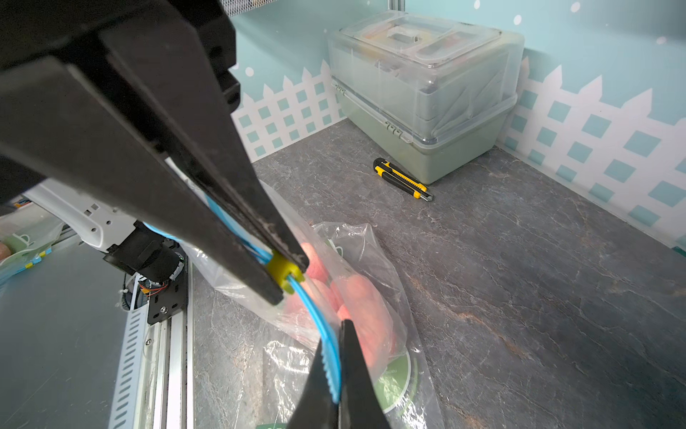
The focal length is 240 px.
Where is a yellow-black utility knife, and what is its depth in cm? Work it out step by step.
Pixel: (387, 170)
Edges: (373, 162), (432, 199)
Span in the image = √((432 - 373)² + (199 - 162)²) = 70 px
Actual span ≈ 15.4 cm
Depth = focal length × actual span / span in the image = 240 × 15.4 / 70 = 52.8 cm
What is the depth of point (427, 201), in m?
0.49
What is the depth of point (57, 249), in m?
0.63
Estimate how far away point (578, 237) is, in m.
0.38
